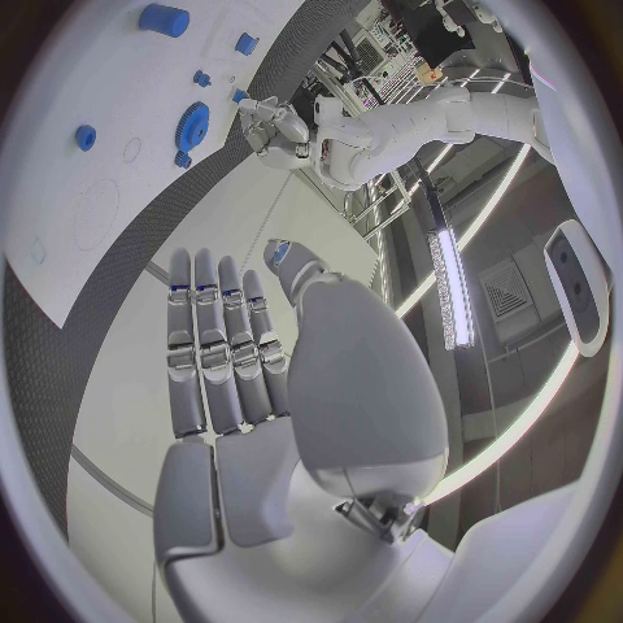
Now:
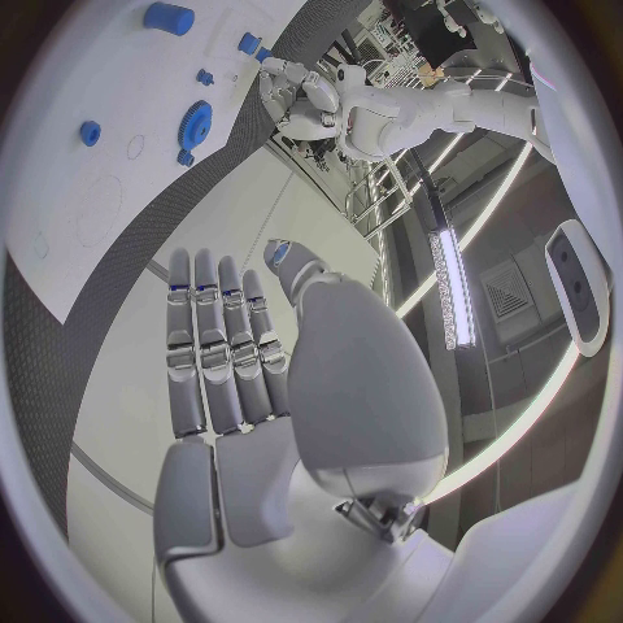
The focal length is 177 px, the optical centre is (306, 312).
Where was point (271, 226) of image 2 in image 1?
[271, 226]
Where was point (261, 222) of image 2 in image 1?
[260, 223]
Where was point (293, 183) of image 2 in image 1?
[292, 183]
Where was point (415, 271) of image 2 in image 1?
[414, 271]
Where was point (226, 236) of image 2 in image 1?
[225, 237]
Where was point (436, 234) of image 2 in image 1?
[435, 234]
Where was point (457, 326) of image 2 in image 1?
[456, 325]
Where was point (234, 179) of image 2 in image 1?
[232, 180]
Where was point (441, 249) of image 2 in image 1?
[440, 249]
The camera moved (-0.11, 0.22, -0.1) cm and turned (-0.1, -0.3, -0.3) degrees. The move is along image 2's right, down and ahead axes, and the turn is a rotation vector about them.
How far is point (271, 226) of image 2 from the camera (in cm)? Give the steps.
In image 1: (271, 226)
Lens distortion: too large to triangulate
Depth ≈ 136.8 cm
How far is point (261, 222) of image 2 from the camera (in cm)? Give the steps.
In image 1: (260, 223)
Lens distortion: too large to triangulate
Depth ≈ 134.9 cm
